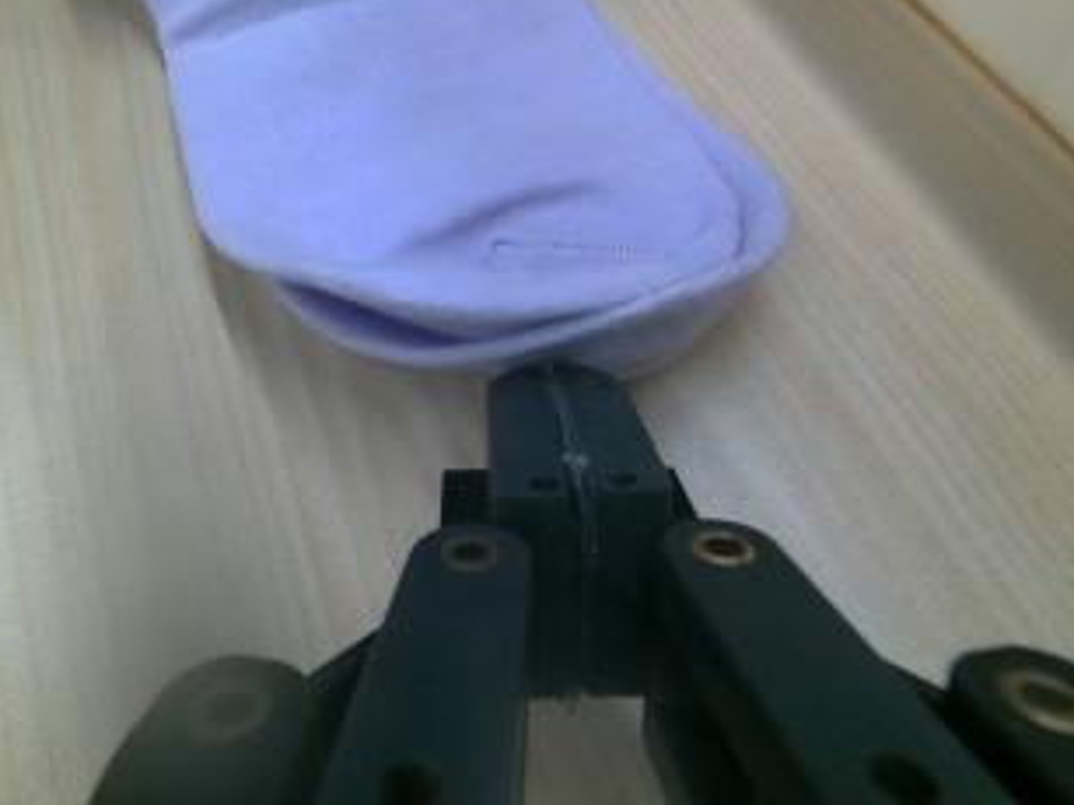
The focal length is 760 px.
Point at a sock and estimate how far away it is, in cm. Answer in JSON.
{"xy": [495, 211], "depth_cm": 10.8}
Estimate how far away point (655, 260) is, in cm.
10.0
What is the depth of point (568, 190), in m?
0.11
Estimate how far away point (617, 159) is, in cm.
11.3
